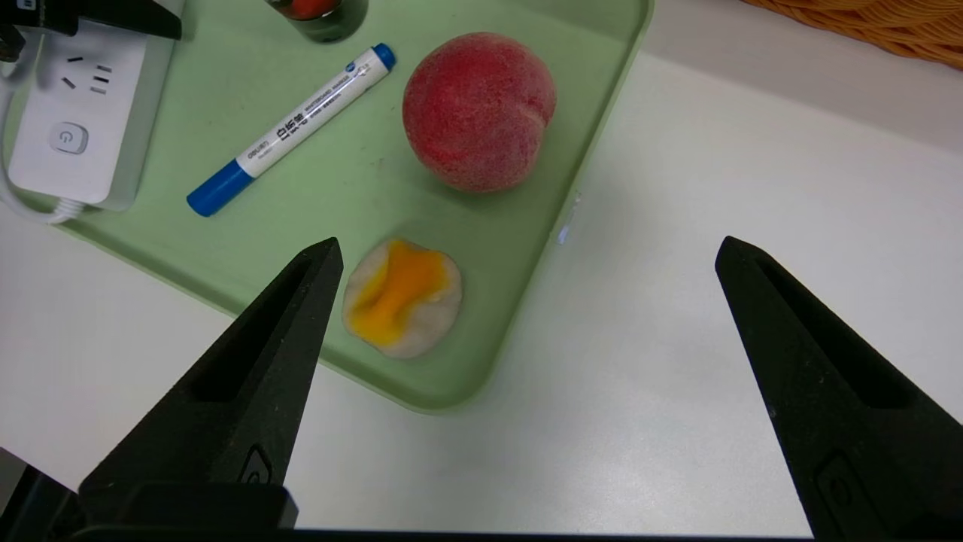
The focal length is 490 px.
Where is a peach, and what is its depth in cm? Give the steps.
Pixel: (479, 92)
Opposite edges: (449, 185), (503, 35)
Size in the image = √((503 - 449)² + (185 - 35)²) = 159 px
Physical size ≈ 6.9 cm
Distance = focal length · physical size / size in the image = 490 · 6.9 / 159 = 21.3 cm
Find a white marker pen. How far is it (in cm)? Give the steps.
Pixel: (372, 65)
Opposite edges: (193, 209), (390, 51)
Size in the image = √((390 - 193)² + (209 - 51)²) = 253 px
Physical size ≈ 14.4 cm
Distance = focal length · physical size / size in the image = 490 · 14.4 / 253 = 27.9 cm
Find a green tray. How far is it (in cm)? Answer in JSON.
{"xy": [349, 190], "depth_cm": 28.1}
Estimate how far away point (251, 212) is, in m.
0.289
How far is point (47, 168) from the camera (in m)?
0.276
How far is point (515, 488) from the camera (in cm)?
25.5
